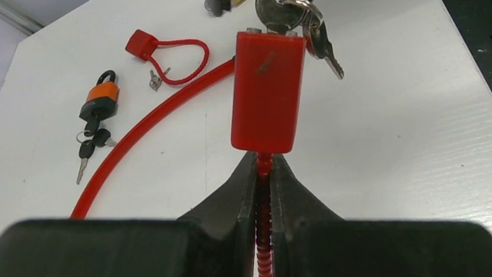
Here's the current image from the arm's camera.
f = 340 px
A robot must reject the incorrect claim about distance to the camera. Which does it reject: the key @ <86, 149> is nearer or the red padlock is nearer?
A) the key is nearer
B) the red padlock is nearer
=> A
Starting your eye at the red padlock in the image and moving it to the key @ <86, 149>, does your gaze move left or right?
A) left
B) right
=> A
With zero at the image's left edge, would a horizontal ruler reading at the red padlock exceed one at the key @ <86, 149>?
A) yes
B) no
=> A
